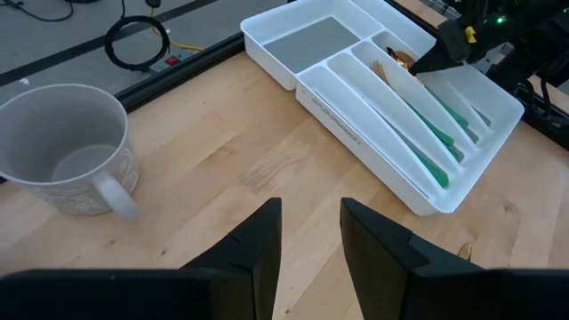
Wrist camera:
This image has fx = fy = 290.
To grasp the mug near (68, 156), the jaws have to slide left.
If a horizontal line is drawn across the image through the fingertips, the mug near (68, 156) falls above it.
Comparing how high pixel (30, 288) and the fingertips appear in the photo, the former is lower.
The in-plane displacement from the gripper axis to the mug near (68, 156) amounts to 24.7 cm to the left and 4.3 cm down.
